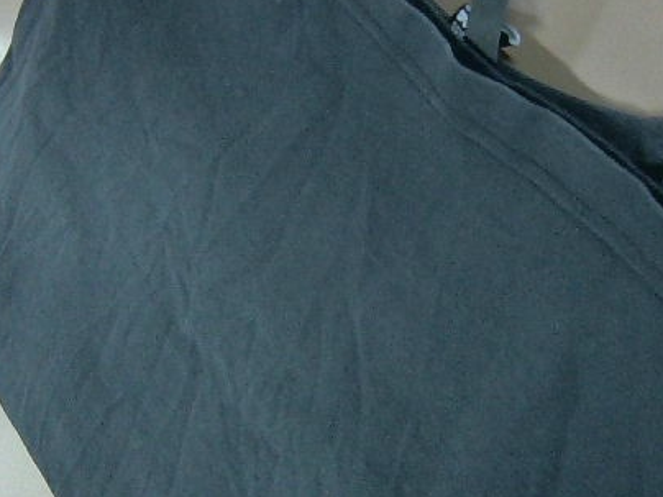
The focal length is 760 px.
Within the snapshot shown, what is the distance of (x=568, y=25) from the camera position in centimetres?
26.1

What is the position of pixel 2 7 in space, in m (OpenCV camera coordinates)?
(-0.201, -0.147, 0.484)

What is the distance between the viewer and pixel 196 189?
353 mm

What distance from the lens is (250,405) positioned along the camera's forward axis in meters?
0.321

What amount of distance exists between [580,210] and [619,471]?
3.21 inches

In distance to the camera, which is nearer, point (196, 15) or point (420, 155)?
point (420, 155)

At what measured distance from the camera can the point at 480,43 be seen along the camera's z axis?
26.6cm

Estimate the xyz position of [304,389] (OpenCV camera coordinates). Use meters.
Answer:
(-0.011, 0.056, 0.303)

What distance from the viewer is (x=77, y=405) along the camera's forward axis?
0.402 meters

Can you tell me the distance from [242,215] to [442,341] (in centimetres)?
11.2

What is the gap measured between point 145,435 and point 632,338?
237mm

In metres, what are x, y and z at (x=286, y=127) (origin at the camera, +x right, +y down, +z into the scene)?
(-0.019, -0.050, 0.320)

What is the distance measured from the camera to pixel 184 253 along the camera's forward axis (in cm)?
35.5

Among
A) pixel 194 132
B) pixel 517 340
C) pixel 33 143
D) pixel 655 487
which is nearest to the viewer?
pixel 655 487

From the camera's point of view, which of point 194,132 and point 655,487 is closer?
point 655,487

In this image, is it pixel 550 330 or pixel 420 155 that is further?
pixel 420 155

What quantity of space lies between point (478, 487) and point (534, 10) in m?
0.168

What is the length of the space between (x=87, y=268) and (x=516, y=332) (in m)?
0.244

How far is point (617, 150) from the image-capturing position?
23.1 cm

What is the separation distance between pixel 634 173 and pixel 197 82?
0.208 m

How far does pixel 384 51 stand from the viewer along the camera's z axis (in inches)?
11.49

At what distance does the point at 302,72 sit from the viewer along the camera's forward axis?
1.039ft

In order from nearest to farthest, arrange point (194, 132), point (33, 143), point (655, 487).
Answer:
point (655, 487), point (194, 132), point (33, 143)
